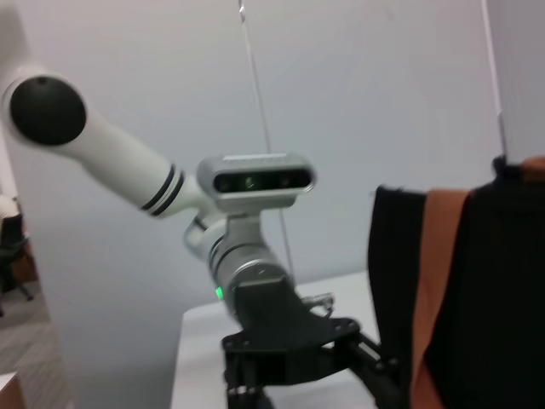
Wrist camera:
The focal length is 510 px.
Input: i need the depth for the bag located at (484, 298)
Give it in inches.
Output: 11.2 inches
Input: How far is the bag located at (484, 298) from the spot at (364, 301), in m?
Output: 0.458 metres
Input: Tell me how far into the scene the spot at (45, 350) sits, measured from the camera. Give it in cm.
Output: 239.5 centimetres
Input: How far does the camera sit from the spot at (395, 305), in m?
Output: 0.341 metres
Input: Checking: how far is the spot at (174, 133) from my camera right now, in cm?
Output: 82.3 centimetres
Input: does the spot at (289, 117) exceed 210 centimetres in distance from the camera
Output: no
